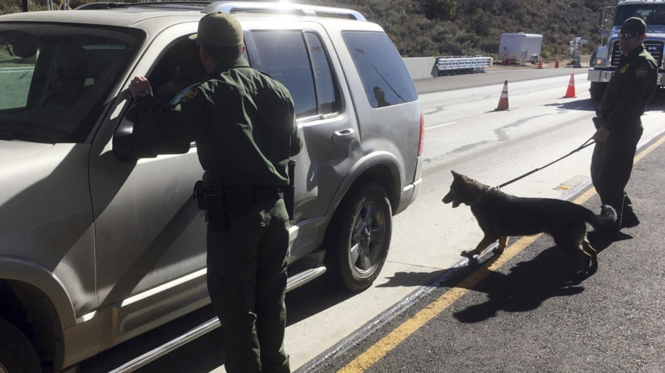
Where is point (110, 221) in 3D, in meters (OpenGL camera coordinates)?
(-1.00, -0.16, -2.97)

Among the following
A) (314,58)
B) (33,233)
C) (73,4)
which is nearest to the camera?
(33,233)

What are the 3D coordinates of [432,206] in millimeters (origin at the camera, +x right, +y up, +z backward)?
(1185, -232, -7750)

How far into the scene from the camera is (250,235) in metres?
3.04

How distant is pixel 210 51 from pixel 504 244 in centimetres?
385

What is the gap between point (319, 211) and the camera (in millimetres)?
4367

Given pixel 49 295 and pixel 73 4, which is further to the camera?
pixel 73 4

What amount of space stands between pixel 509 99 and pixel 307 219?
18.7m

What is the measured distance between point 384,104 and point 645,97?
2952 millimetres

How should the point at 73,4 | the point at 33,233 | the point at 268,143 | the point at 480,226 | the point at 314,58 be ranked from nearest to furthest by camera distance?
the point at 33,233 → the point at 268,143 → the point at 314,58 → the point at 480,226 → the point at 73,4

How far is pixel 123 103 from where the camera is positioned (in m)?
3.09

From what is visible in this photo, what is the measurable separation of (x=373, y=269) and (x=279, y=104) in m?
2.34

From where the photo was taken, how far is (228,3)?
405 centimetres

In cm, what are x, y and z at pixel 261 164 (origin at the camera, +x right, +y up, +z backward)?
(-33, 10, -302)

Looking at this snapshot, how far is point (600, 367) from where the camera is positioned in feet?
13.1

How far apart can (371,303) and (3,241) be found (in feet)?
9.59

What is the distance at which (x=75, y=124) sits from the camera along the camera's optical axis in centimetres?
306

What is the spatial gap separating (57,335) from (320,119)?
2197 millimetres

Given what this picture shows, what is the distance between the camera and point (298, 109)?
4242mm

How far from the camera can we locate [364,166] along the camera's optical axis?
186 inches

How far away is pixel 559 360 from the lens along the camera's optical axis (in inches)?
160

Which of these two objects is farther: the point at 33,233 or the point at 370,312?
the point at 370,312
